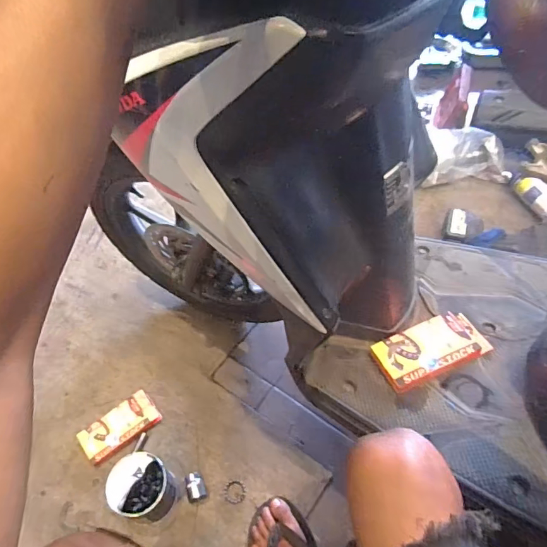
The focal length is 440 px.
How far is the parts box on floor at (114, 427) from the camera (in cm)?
94.1
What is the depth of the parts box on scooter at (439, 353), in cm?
64.3
